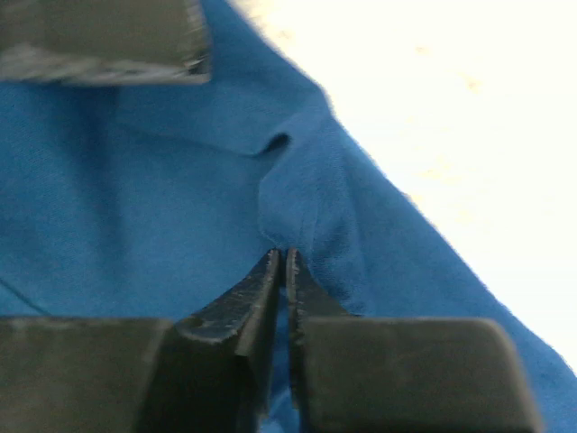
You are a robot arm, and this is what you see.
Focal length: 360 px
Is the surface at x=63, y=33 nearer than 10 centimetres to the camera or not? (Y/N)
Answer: Y
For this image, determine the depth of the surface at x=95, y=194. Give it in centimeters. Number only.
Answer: 14.0
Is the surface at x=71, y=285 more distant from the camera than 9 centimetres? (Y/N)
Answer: Y
